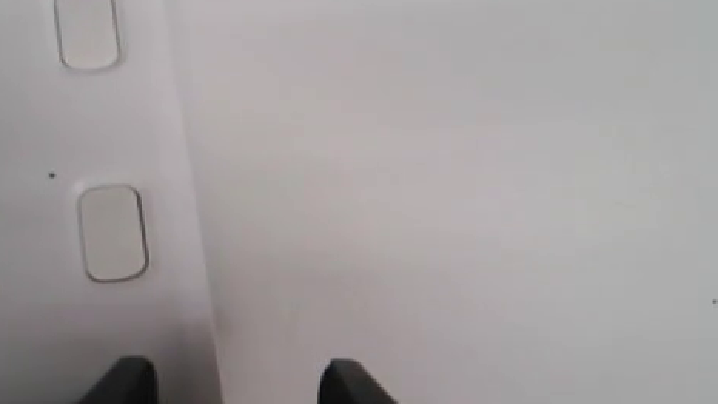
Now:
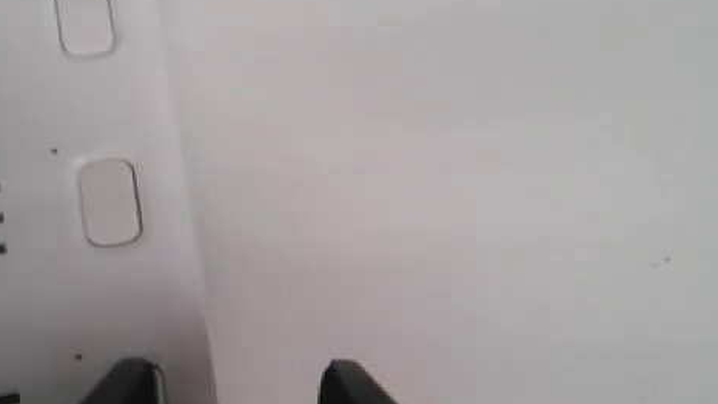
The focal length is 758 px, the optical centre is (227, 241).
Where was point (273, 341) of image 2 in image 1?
[284, 382]
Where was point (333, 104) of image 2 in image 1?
[351, 124]
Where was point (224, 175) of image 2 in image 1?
[233, 199]
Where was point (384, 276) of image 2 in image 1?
[404, 313]
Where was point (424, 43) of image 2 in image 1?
[448, 61]
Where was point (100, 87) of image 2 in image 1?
[103, 104]
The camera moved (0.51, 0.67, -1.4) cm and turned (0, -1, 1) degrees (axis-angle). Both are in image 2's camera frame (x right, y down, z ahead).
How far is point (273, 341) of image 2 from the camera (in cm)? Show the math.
Same point in image 1: (284, 382)
Lens distortion: small
Without the rotation = (284, 382) rotated by (0, 1, -1) degrees = (300, 381)
Parallax in y = 381 − 341 = 40 px
Pixels from centre = 381 − 241 = 140 px
Depth = (focal length × move down − pixels from centre × move ahead) ÷ parallax = (758 × 0.67 − 140 × (-1.4)) ÷ 40 = (507.86 − (-196)) ÷ 40 = 703.86 ÷ 40 = 17.6 cm
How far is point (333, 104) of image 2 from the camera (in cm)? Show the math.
Same point in image 1: (351, 124)
Lens distortion: small
Without the rotation = (351, 124) rotated by (0, 1, -1) degrees = (363, 121)
Parallax in x = 363 − 333 = 30 px
Pixels from centre = 363 − 227 = 136 px
Depth = (focal length × move right − pixels from centre × move ahead) ÷ parallax = (758 × 0.51 − 136 × (-1.4)) ÷ 30 = (386.58 − (-190.4)) ÷ 30 = 576.98 ÷ 30 = 19.2 cm
